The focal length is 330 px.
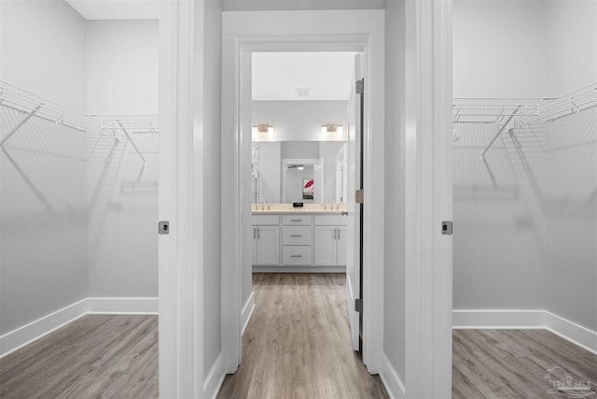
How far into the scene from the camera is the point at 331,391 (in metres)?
1.74

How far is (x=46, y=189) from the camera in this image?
98.0 inches

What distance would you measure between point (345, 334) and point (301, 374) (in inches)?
26.7

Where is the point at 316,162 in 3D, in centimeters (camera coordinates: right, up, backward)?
(28, 57, -499)

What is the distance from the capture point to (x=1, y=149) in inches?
81.2

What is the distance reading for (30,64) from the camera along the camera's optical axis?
2.38 m

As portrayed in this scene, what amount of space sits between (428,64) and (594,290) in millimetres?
2067

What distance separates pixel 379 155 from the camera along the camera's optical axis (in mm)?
1938

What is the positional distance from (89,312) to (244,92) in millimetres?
2380

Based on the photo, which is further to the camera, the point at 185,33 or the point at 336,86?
the point at 336,86

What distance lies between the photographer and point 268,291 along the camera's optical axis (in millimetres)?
3676

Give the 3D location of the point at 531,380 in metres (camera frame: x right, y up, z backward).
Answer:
(1.31, -1.02, -1.85)

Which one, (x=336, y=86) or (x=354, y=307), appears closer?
(x=354, y=307)

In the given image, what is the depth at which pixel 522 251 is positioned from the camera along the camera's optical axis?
8.59 feet

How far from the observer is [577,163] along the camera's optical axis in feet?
7.65

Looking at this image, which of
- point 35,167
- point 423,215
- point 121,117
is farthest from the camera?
point 121,117

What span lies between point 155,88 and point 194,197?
204 centimetres

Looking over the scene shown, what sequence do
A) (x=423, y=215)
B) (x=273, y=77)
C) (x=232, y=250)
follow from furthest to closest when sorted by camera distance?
(x=273, y=77) > (x=232, y=250) > (x=423, y=215)

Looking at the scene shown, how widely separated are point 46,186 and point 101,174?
1.62 feet

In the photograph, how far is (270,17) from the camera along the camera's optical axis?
197 centimetres

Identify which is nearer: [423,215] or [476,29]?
[423,215]

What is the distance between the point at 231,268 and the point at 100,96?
2186mm

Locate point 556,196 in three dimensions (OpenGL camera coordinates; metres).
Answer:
(1.97, 0.02, -2.52)
